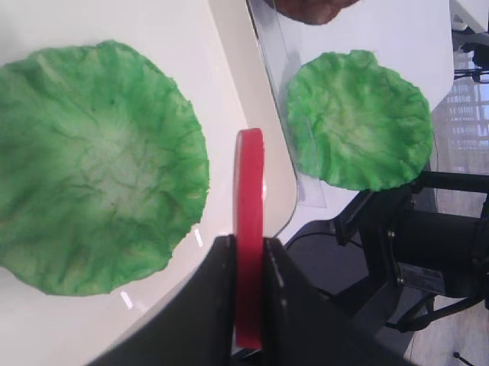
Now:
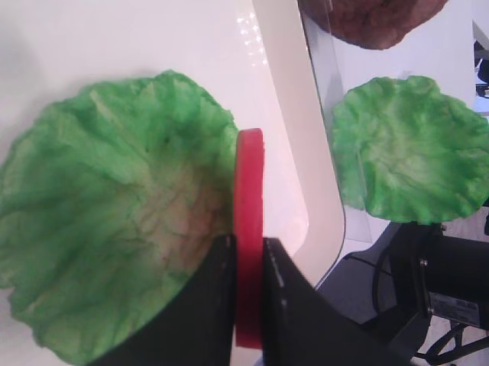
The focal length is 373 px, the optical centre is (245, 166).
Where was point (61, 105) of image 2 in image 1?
[11, 66]
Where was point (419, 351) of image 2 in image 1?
[389, 320]
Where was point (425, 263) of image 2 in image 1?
[392, 234]
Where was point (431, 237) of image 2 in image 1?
[400, 211]
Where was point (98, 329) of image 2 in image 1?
[52, 258]
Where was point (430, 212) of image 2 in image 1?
[379, 179]
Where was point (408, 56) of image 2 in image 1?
[373, 37]
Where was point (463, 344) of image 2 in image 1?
[435, 309]
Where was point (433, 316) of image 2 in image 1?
[404, 287]
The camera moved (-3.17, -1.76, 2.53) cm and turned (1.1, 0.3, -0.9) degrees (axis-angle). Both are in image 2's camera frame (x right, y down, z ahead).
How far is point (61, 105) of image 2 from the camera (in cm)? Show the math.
In image 1: (11, 66)
Lens distortion: small
Without the rotation = (11, 66) rotated by (-1.1, -0.3, 0.9) degrees = (11, 70)
Shift in x = 11 − 61 = -50 px
Pixels from centre = 11 − 245 = -234 px
Depth = (focal length × move right − pixels from centre × move ahead) ÷ shift = (373 × (-3.17) − (-234) × 2.53) ÷ (-50) = (-1182.41 − (-592.02)) ÷ (-50) = -590.39 ÷ (-50) = 11.8 cm
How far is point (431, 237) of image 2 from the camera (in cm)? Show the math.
In image 1: (400, 211)
Lens distortion: small
Without the rotation = (400, 211) rotated by (-1.1, -0.3, 0.9) degrees = (397, 221)
Shift in x = 397 − 431 = -34 px
Pixels from centre = 397 − 245 = 152 px
Depth = (focal length × move right − pixels from centre × move ahead) ÷ shift = (373 × (-3.17) − 152 × 2.53) ÷ (-34) = (-1182.41 − 384.56) ÷ (-34) = -1566.97 ÷ (-34) = 46.1 cm
